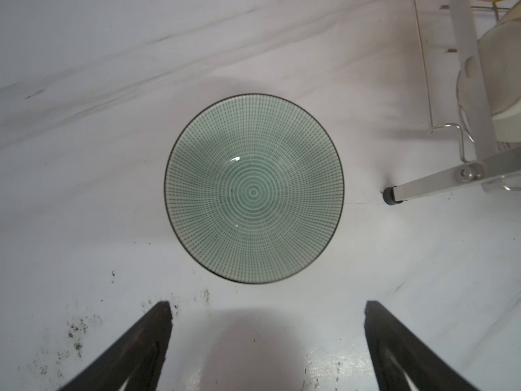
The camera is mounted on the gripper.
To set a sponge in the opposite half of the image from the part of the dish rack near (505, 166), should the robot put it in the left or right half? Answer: left
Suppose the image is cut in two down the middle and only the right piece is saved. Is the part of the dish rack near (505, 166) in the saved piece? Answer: yes
